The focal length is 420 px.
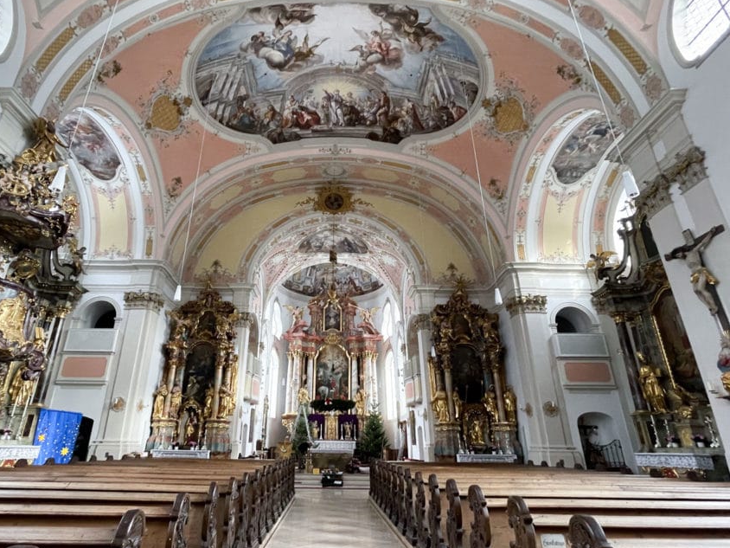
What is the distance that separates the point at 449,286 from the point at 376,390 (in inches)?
477

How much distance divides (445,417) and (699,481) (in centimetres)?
759

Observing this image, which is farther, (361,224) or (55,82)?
(361,224)

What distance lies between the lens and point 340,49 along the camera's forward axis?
10.4 meters

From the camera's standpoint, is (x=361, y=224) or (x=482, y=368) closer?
(x=482, y=368)

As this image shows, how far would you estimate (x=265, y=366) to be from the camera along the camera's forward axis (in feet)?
67.4

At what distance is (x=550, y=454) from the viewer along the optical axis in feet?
36.2

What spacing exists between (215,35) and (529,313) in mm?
10885

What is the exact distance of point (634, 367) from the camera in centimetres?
1043

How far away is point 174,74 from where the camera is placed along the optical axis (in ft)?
32.4

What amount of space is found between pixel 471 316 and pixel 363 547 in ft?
30.6

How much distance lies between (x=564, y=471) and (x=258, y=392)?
12.2 meters

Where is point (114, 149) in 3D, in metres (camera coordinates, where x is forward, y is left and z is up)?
(10.91, 6.70, 3.33)

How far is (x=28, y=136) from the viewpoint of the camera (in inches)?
253

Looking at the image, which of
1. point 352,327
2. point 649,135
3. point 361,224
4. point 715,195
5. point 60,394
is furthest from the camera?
point 352,327

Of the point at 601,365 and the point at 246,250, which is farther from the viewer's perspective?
the point at 246,250

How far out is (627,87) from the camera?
7404 mm

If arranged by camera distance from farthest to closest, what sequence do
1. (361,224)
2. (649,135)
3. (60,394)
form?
(361,224)
(60,394)
(649,135)

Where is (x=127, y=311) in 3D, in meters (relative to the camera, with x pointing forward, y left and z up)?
(11.82, 6.78, -1.05)

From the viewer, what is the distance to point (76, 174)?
37.7 feet

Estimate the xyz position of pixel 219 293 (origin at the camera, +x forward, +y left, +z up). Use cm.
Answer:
(1456, 510, -64)

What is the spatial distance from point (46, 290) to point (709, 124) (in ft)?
47.5

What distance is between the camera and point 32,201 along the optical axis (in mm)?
5639
